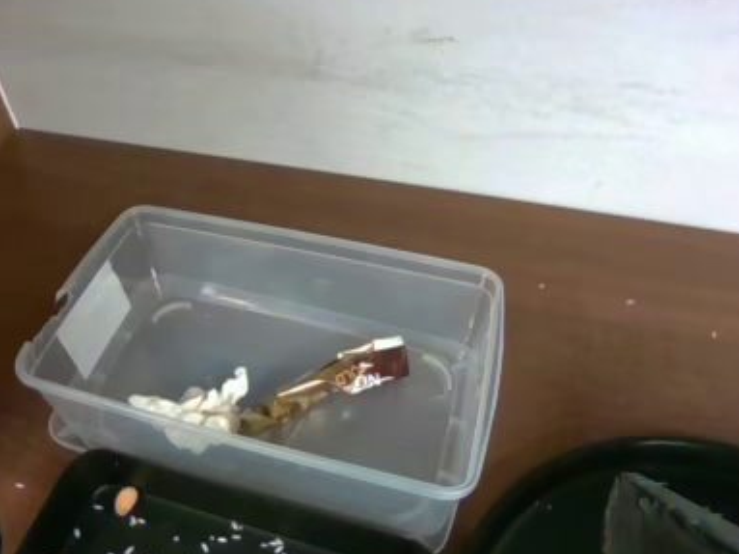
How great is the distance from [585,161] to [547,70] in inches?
4.21

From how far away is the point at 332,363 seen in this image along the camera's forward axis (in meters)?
0.492

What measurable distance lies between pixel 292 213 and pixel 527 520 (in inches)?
14.98

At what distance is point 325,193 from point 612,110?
29.4 centimetres

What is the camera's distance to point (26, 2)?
643 mm

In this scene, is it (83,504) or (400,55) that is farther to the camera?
(400,55)

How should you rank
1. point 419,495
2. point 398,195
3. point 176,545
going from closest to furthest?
point 419,495
point 176,545
point 398,195

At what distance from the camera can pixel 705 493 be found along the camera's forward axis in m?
0.471

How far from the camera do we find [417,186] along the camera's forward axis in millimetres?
707

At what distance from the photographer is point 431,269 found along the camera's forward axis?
1.605 ft

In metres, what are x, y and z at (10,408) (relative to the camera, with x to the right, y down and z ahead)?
(-0.303, 0.111, 0.497)

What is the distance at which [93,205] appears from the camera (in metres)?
0.674

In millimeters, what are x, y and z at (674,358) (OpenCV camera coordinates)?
(258, 70, 560)

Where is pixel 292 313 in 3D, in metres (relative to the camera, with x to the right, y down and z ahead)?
(-0.071, 0.033, 0.563)

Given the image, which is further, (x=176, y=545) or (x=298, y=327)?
(x=298, y=327)

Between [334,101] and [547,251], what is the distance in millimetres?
264

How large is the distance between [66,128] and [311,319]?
44.3 cm

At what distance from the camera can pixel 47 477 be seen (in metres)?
0.458

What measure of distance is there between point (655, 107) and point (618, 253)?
0.459 feet

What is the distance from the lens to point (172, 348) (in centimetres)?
53.8

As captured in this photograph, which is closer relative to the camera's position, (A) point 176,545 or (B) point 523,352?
(A) point 176,545

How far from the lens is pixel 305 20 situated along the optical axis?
59.9 centimetres

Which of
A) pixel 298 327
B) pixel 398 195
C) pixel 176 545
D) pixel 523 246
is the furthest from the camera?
pixel 398 195
